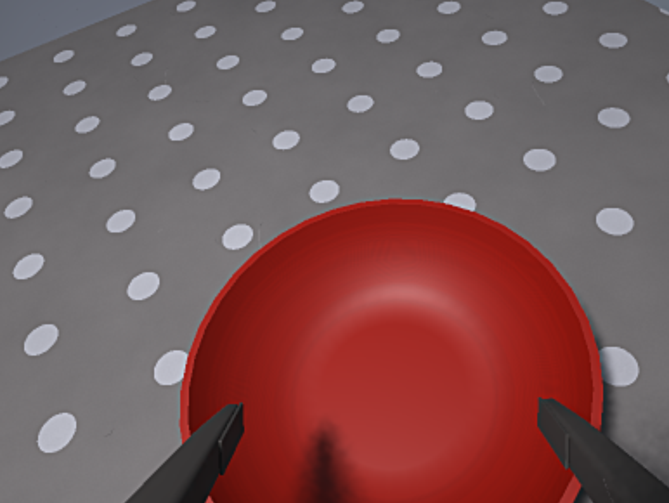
Measured point to point, the bowl @ <392, 403> and the spot at pixel <420, 75> are 21.4cm apart.
Of the spot at pixel <420, 75> and the bowl @ <392, 403>, the lower depth value goes to the bowl @ <392, 403>.
The range from the camera to the spot at pixel <557, 42> is 32.8cm.
The distance between the lens and the spot at pixel <467, 295> is 22.6cm.
The depth of the spot at pixel <416, 214> is 22.9cm.
